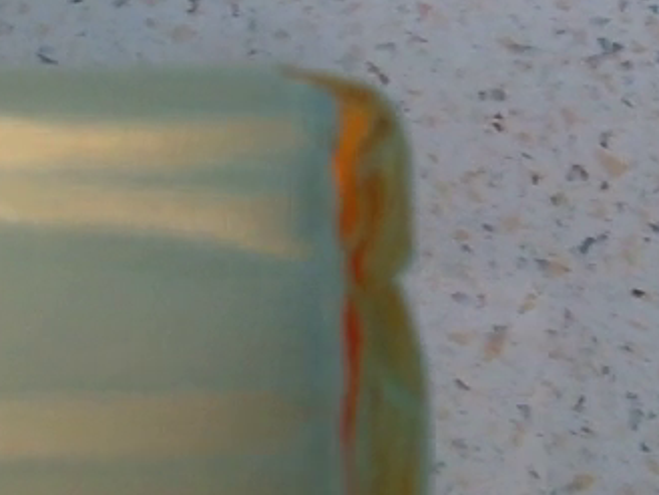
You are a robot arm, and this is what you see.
**Question:** What's the range from the camera to the point at (x=581, y=111) (mm)?
**Answer:** 144

**Question:** Between the point at (x=248, y=270) and the point at (x=633, y=13), which is nearer the lens?
**Answer:** point at (x=248, y=270)

**Question:** How far is the point at (x=348, y=77) from where the picture was taken (mm)?
**Answer:** 140

**Question:** I want to know how far the point at (x=533, y=429) is from the camera. (in mm)
**Answer:** 131

**Question:** Give me the range from the camera to the point at (x=455, y=347). (in mm)
**Answer:** 132

